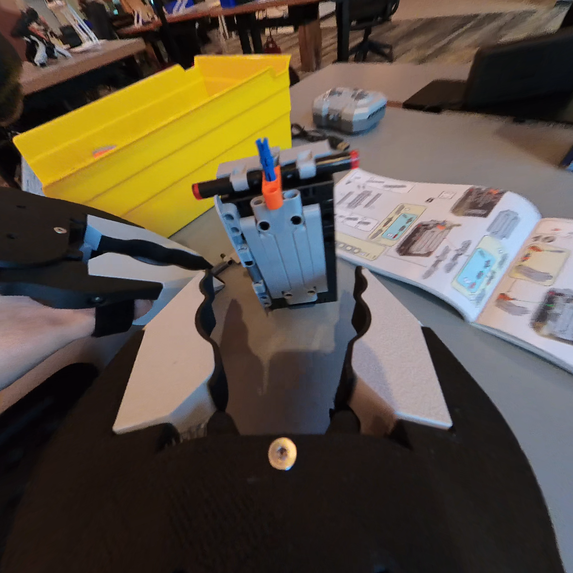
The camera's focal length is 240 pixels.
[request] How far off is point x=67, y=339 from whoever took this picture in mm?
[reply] about 148 mm
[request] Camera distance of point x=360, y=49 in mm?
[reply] about 2470 mm
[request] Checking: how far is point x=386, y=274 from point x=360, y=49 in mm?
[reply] about 3396 mm
